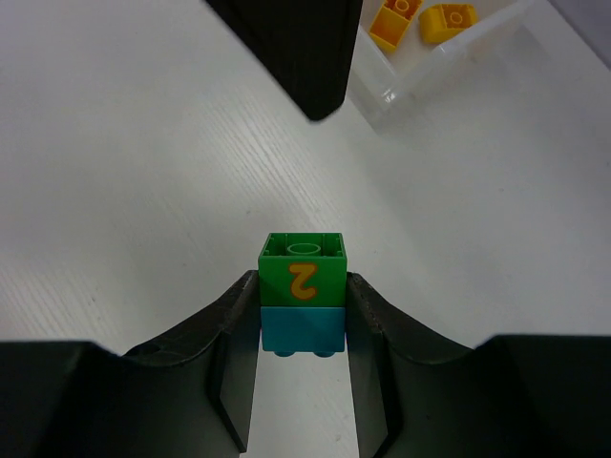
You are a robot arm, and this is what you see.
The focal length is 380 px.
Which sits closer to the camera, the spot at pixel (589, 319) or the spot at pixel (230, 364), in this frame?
the spot at pixel (230, 364)
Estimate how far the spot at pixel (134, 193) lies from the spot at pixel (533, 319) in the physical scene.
about 14.4 in
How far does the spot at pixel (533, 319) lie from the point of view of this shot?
about 13.1 in
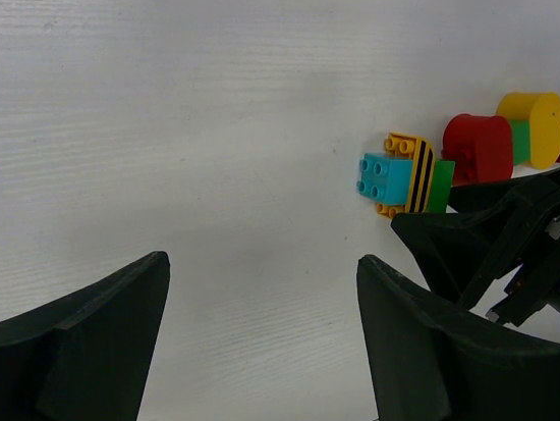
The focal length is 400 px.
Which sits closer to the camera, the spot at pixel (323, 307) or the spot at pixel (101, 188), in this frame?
the spot at pixel (101, 188)
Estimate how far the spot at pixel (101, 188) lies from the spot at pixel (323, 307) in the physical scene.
about 7.3 in
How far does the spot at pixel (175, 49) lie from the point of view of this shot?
about 8.8 in
